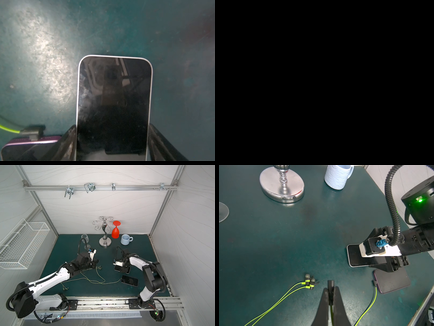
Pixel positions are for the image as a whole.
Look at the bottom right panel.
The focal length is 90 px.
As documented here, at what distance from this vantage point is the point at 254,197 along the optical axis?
291 mm

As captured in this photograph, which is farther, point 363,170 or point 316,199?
point 363,170

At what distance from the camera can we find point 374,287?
0.969 feet

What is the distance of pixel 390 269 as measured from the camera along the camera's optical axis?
224 mm

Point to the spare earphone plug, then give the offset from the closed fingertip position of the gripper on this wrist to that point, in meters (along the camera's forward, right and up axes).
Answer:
(330,283), offset (-0.002, 0.001, 0.011)

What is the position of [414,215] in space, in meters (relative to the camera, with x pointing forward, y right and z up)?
(0.144, 0.146, 0.046)

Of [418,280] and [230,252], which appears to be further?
[418,280]

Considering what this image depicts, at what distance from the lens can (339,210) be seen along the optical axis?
37.4 centimetres

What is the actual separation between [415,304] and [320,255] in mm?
378

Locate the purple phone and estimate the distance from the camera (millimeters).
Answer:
[392,280], 318 millimeters

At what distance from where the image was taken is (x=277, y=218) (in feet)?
0.944

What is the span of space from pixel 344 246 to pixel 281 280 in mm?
211

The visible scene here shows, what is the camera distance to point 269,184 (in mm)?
296

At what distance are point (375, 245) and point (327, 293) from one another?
0.160m

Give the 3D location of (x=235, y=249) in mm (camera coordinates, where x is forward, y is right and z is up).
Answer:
(229, -223, -8)

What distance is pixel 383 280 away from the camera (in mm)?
309

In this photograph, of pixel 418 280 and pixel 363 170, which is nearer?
pixel 418 280

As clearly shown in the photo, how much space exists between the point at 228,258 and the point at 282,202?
0.674 ft

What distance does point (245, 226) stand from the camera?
9.97 inches
